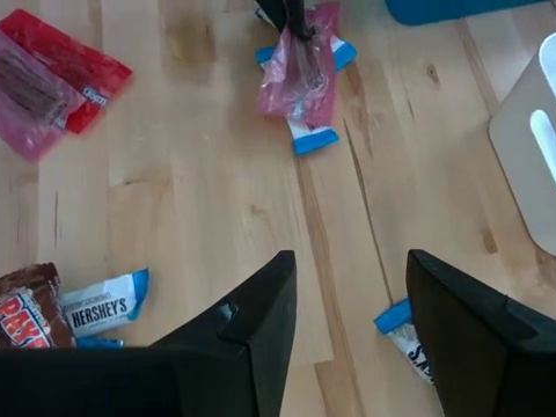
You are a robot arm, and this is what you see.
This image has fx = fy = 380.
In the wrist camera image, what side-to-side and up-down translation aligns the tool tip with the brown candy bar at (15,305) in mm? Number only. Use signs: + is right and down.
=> (-179, 65)
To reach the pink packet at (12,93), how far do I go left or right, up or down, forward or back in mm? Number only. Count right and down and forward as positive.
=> (-238, -38, 184)
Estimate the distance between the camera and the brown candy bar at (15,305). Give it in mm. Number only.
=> 202
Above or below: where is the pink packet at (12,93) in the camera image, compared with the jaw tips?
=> above
